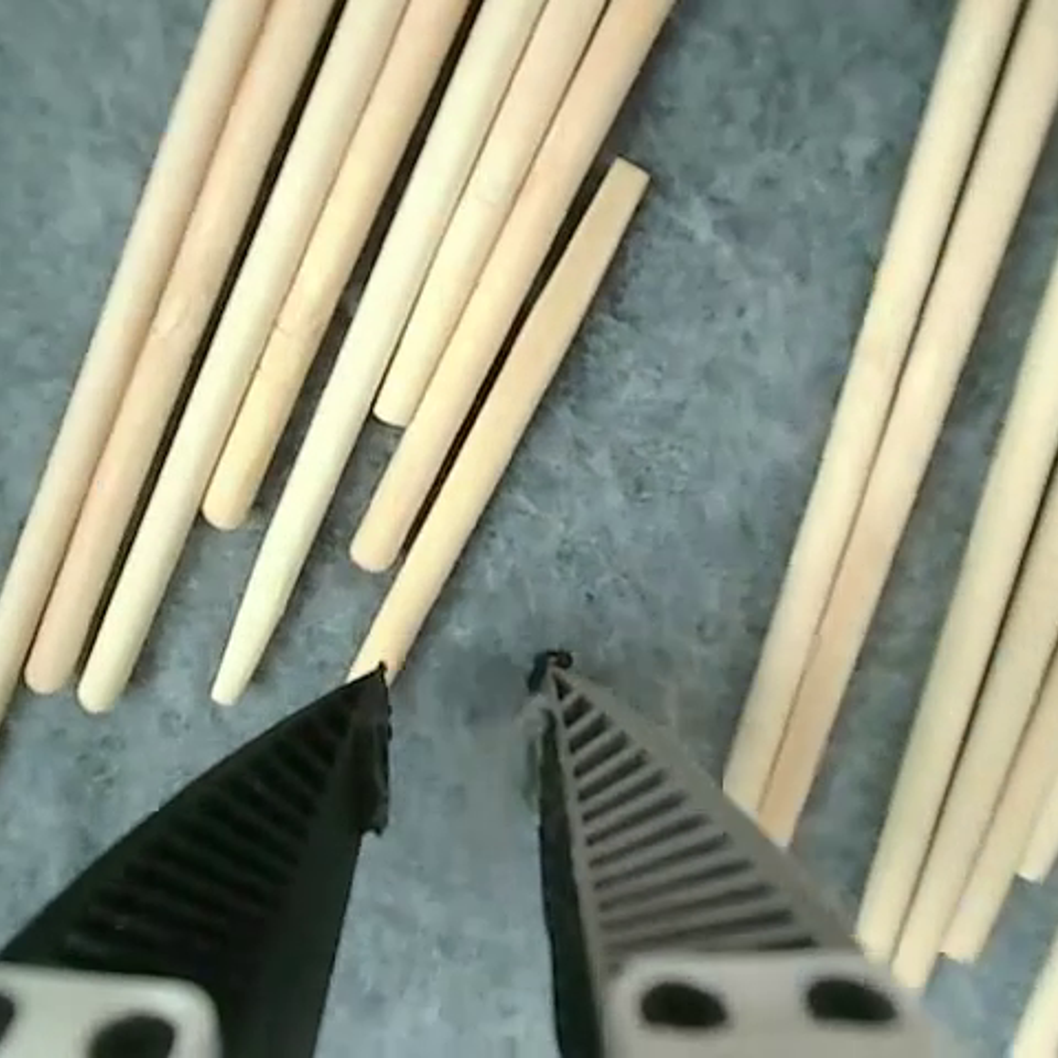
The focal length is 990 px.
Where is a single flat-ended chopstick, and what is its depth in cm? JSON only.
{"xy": [497, 422], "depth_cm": 11.8}
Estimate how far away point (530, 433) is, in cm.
12.1
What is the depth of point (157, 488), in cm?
12.2
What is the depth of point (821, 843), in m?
0.143
